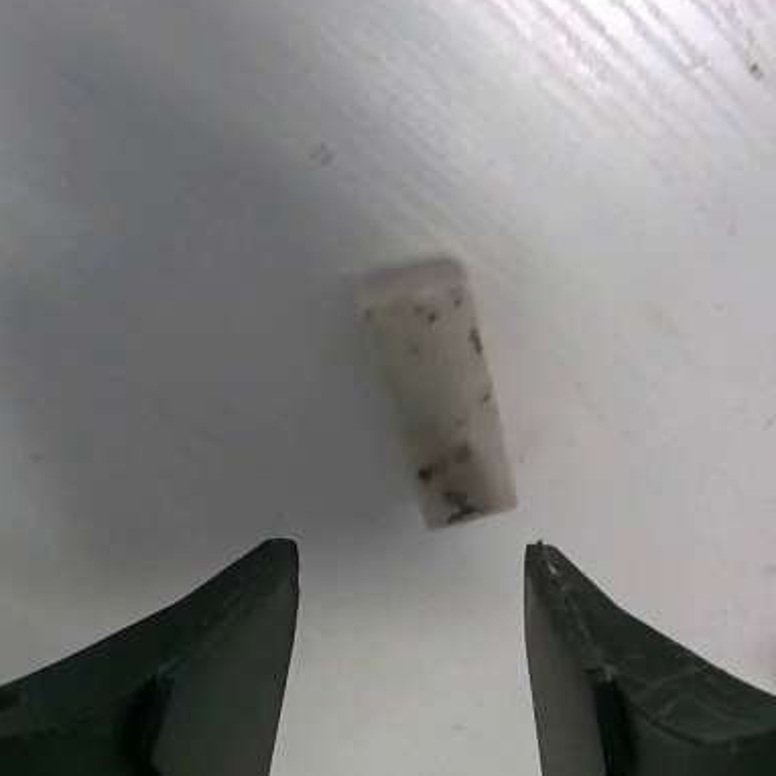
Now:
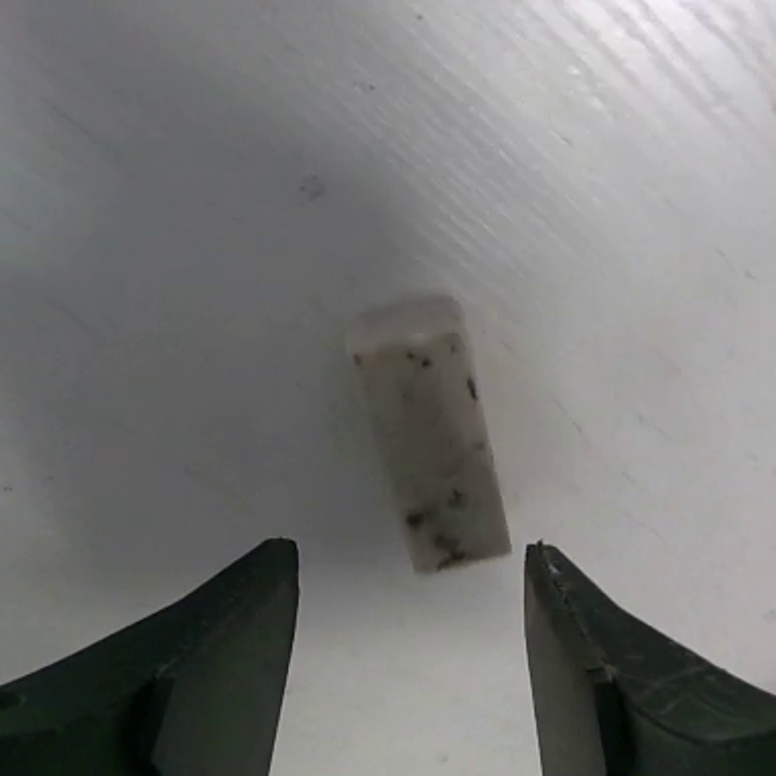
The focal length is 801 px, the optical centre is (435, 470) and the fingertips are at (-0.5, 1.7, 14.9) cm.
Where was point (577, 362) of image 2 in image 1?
[575, 317]
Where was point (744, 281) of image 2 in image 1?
[728, 235]
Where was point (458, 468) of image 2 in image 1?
[465, 421]
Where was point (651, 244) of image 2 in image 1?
[639, 202]
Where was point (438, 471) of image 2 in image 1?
[446, 425]
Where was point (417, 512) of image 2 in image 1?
[427, 467]
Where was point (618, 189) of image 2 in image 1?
[606, 150]
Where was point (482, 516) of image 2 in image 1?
[489, 471]
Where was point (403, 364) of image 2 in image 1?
[411, 319]
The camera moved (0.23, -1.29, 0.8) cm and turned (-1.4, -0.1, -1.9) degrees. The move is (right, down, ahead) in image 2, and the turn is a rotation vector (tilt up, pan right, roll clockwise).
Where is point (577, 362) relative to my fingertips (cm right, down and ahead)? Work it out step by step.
Match in image 1: (575, 317)
Lens distortion: small
With the camera's turn undone = (575, 317) rotated by (1.4, 0.1, 1.9) degrees = (582, 301)
Parallax in y = 301 - 362 = -61 px
Pixels from centre = 301 - 470 = -169 px
Depth = (focal length * move down - pixels from centre * move ahead) / parallax = (801 * (-1.29) - (-169) * 0.8) / (-61) = (-1033.29 - (-135.2)) / (-61) = -898.09 / (-61) = 14.7 cm
Right of the camera = (x - centre x) * depth / focal length = (577 - 435) * 14.7 / 801 = 2.6 cm
Down from the camera = (y - centre y) * depth / focal length = (362 - 470) * 14.7 / 801 = -2.0 cm
Offset = (right, down, depth) - fingertips = (2.6, -2.0, 14.7) - (-0.5, 1.7, 14.9) = (3.1, -3.7, -0.2) cm
Between the fingers? no
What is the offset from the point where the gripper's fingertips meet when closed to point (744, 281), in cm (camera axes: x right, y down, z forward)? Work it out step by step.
Match in image 1: (728, 235)
Lens distortion: small
With the camera's turn undone = (728, 235) rotated by (1.4, 0.1, 1.9) degrees = (740, 223)
Parallax in y = 223 - 281 = -58 px
Pixels from centre = 223 - 470 = -247 px
Depth = (focal length * move down - pixels from centre * move ahead) / parallax = (801 * (-1.29) - (-247) * 0.8) / (-58) = (-1033.29 - (-197.6)) / (-58) = -835.69 / (-58) = 14.4 cm
Right of the camera = (x - centre x) * depth / focal length = (744 - 435) * 14.4 / 801 = 5.6 cm
Down from the camera = (y - centre y) * depth / focal length = (281 - 470) * 14.4 / 801 = -3.4 cm
Offset = (right, down, depth) - fingertips = (5.6, -3.4, 14.4) - (-0.5, 1.7, 14.9) = (6.1, -5.1, -0.5) cm
Between the fingers? no
